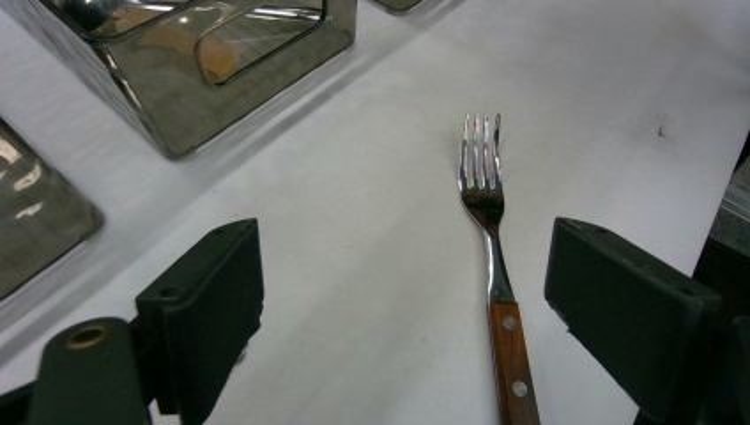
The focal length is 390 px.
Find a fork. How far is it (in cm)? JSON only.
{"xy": [480, 181], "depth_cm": 21.7}
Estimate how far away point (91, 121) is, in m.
0.220
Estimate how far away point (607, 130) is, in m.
0.245
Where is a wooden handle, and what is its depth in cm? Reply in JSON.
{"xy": [517, 397], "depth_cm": 15.4}
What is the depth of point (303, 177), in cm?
21.1
